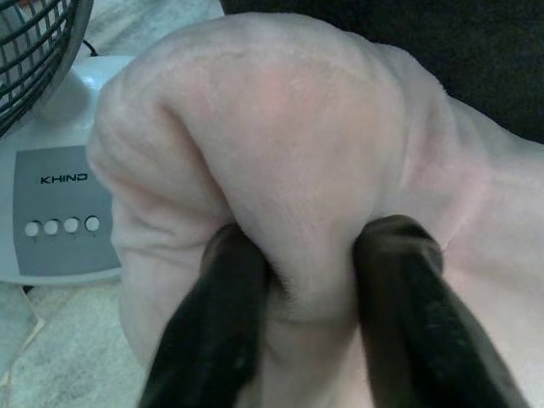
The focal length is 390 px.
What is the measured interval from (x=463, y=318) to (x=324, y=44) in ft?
0.170

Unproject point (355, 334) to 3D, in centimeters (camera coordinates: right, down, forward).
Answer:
(1.9, 2.9, 8.6)

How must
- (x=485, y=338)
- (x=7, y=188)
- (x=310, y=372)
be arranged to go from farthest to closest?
(x=7, y=188) > (x=310, y=372) > (x=485, y=338)

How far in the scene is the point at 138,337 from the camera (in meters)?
0.116

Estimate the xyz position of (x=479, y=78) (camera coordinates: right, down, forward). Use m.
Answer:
(0.059, -0.036, 0.109)

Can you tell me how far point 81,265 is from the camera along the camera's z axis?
1.139ft

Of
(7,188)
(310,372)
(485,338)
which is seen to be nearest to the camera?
(485,338)

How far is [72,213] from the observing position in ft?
1.148

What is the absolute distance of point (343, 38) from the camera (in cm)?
7.3

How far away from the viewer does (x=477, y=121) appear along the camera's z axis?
0.374 ft

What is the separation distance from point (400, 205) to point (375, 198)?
1.8 centimetres

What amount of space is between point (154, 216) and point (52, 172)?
12.24 inches

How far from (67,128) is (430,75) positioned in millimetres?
356

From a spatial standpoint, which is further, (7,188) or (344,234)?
(7,188)

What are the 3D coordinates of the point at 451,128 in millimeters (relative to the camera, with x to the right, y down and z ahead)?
(49, -21, 105)

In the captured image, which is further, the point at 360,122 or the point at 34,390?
the point at 34,390

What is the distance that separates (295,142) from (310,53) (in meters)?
0.015

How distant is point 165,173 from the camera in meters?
0.082

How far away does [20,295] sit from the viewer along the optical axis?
379 millimetres

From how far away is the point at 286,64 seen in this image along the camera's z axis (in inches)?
2.61

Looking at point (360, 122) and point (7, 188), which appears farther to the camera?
point (7, 188)

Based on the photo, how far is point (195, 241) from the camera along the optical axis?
0.317ft

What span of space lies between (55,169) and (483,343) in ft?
1.253
